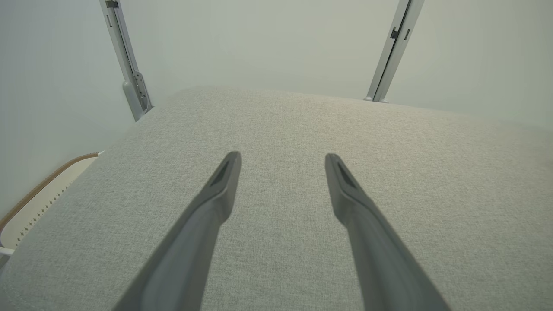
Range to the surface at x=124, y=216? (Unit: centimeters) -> 23.4
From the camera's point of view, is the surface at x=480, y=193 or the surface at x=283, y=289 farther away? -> surface at x=480, y=193
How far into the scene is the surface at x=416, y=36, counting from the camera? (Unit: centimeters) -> 71.3
